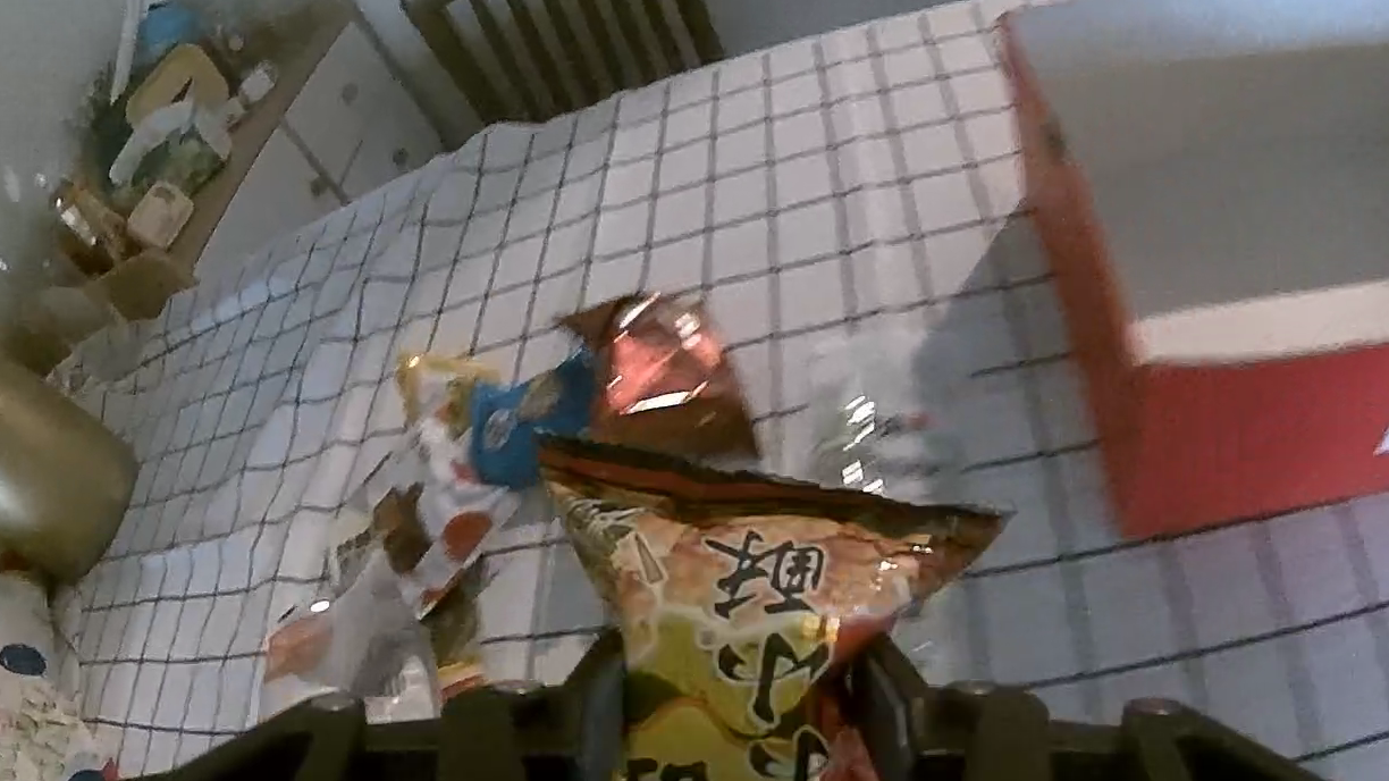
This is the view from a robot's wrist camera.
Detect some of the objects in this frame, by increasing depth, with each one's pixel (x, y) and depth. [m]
- shiny red snack packet: [667, 383]; 0.356 m
- blue snack packet: [508, 423]; 0.393 m

